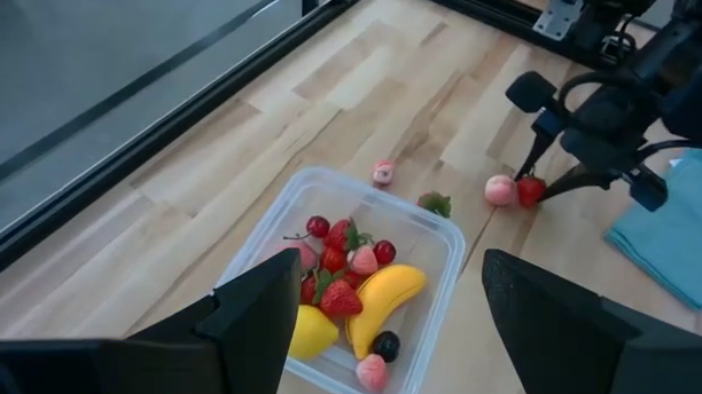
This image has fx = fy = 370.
### Give me the range from the camera to the point at (x=540, y=247). In mm, please.
446 mm

### delta depth the point at (x=119, y=135) vs the point at (x=533, y=39)? In mm, please.
798 mm

### which is deeper the point at (x=616, y=50) or the point at (x=508, y=176)
the point at (x=616, y=50)

### How far are the point at (x=533, y=39) and the point at (x=119, y=135) from each other? In mm, please.
1512 mm

### What is the direct line distance between the point at (x=611, y=237) and the point at (x=616, y=50)? In mm, please.
434 mm

